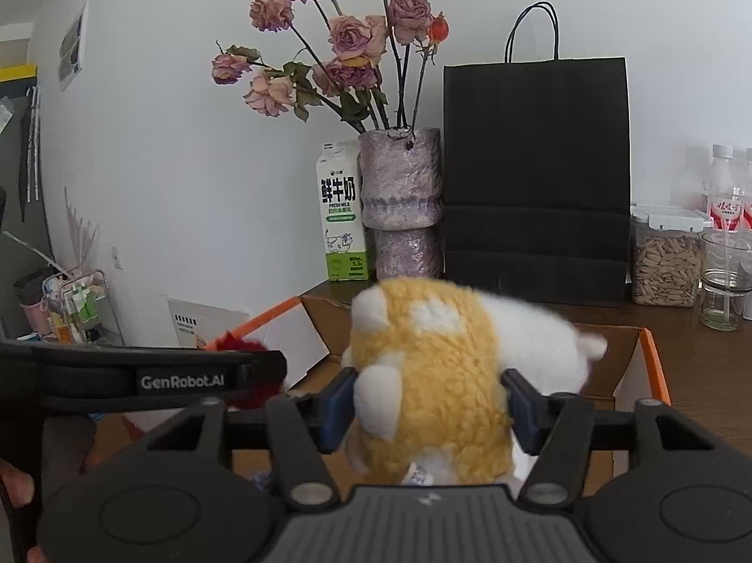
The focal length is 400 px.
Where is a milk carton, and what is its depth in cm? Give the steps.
Location: (339, 178)
Edge pixels: (335, 143), (347, 279)
Size in the image = √((347 - 335)² + (279 - 143)²) = 137 px
Physical size ≈ 23.0 cm
Depth = focal length · physical size / size in the image = 400 · 23.0 / 137 = 67.2 cm
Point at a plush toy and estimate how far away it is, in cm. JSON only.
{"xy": [431, 345], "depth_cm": 12.2}
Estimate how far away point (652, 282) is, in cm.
47.8
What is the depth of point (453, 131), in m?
0.521
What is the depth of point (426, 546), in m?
0.044
